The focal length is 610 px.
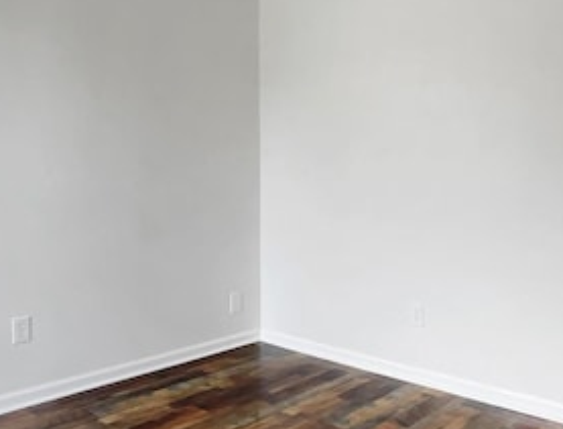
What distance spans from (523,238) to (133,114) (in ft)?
7.06

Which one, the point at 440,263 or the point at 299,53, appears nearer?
the point at 440,263

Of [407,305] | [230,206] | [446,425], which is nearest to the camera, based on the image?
[446,425]

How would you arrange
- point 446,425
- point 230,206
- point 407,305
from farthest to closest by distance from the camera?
1. point 230,206
2. point 407,305
3. point 446,425

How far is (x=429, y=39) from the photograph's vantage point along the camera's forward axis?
3.05 meters

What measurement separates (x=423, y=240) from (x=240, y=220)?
1305 mm

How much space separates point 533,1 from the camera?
2.62 m

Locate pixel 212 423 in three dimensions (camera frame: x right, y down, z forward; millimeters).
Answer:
(-293, 913, 2944)

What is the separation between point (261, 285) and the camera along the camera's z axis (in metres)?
4.19

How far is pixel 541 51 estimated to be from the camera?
263 centimetres

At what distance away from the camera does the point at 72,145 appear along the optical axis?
320 centimetres

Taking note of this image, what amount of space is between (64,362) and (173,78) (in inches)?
63.7

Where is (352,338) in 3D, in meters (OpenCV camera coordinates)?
(0.43, 0.69, 3.65)

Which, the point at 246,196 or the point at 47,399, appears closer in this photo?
the point at 47,399

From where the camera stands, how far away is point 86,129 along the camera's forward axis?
3238 millimetres

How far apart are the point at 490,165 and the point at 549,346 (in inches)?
33.8

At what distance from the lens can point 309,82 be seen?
372 centimetres

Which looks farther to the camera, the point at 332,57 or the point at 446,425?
the point at 332,57

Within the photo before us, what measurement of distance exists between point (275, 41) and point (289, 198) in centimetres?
103

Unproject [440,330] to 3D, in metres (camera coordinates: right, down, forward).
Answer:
(0.83, 0.58, 3.19)

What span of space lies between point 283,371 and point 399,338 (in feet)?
2.26

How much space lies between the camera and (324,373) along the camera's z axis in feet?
11.7

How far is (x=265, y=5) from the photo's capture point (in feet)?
12.9
